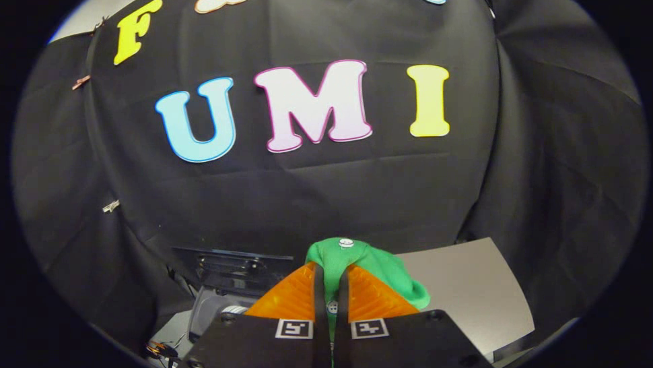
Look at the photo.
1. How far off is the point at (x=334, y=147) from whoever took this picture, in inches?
29.4 in
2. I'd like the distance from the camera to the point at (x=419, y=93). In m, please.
0.660 m
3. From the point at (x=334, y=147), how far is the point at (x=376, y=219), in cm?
38.8 cm
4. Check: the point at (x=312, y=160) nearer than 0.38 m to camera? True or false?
false
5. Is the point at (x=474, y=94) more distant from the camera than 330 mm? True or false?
true
